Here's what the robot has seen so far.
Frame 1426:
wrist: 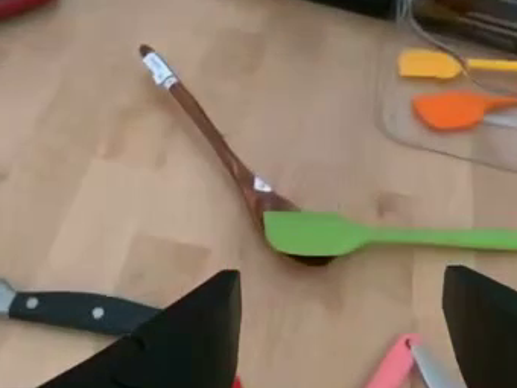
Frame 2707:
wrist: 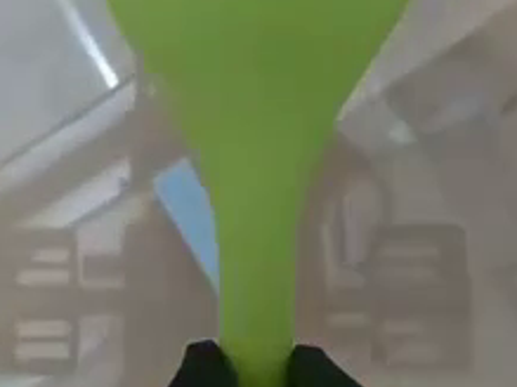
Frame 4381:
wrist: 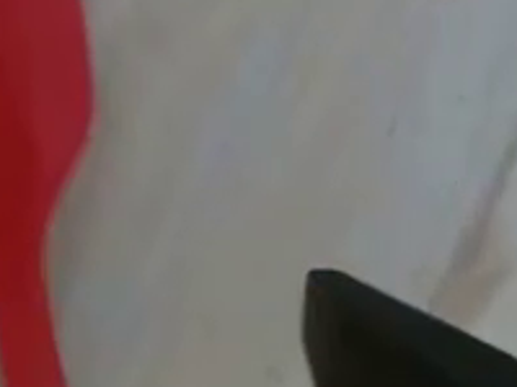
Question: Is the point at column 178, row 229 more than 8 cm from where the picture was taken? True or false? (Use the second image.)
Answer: True

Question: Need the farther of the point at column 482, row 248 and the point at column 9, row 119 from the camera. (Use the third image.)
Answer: The point at column 482, row 248

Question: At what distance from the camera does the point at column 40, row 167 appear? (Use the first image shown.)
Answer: Approximately 34.2 cm

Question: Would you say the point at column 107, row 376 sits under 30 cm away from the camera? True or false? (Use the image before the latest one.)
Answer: True

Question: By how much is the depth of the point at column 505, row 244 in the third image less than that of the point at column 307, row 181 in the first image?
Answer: 18.0 cm

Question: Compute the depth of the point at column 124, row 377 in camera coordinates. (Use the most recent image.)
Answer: Approximately 14.7 cm

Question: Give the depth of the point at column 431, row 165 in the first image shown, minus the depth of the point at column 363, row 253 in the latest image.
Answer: 21.7 cm

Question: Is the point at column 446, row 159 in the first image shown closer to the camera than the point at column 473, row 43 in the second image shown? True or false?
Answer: False

